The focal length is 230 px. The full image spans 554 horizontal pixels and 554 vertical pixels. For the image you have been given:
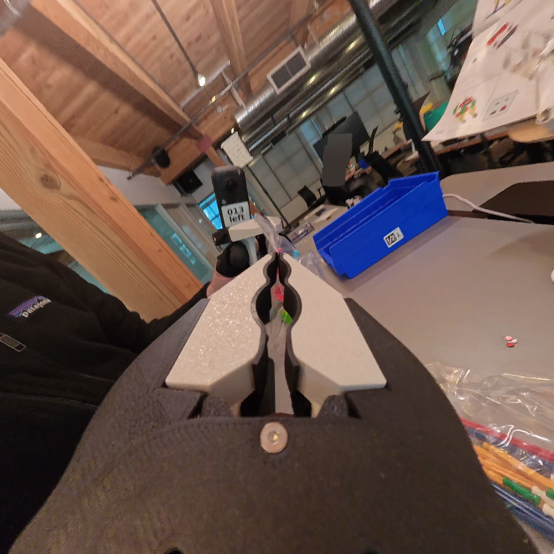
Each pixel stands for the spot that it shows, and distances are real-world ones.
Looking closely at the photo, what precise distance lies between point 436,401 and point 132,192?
177.87 inches

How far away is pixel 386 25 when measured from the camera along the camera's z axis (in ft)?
15.925

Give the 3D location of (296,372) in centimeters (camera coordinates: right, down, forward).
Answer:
(0.6, 2.9, 7.2)

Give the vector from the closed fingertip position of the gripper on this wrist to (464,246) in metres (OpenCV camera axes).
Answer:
(0.337, -0.041, 0.267)

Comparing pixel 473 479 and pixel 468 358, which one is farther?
pixel 468 358

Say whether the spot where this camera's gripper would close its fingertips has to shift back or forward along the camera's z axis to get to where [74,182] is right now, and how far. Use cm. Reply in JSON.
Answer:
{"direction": "forward", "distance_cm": 47.3}

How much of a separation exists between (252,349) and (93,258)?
2.671 ft

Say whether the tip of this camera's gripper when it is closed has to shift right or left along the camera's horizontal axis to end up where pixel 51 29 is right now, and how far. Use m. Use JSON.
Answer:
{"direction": "left", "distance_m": 1.883}

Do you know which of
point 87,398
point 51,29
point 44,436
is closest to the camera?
point 44,436

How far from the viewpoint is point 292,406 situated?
1.195 ft

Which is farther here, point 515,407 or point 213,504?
point 515,407

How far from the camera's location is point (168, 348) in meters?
0.074

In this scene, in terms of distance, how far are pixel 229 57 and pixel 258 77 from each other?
3.315 feet

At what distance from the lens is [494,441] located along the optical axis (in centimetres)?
18.9

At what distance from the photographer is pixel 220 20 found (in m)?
2.868

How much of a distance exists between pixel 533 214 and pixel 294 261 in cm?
49.0

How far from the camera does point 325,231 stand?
736 millimetres

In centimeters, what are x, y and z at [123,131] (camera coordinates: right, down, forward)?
(-239.9, -226.8, 362.9)

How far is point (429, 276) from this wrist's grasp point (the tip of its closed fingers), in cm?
37.4

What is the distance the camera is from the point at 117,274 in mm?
702

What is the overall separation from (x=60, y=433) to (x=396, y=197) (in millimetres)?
833

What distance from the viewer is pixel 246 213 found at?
0.341 m

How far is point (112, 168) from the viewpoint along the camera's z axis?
11.705 feet

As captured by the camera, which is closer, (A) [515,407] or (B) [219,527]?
(B) [219,527]

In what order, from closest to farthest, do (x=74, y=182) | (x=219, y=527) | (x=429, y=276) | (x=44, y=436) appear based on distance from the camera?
1. (x=219, y=527)
2. (x=44, y=436)
3. (x=429, y=276)
4. (x=74, y=182)

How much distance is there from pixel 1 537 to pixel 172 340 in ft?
0.767

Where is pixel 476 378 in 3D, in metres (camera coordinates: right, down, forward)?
(0.208, 0.105, 0.241)
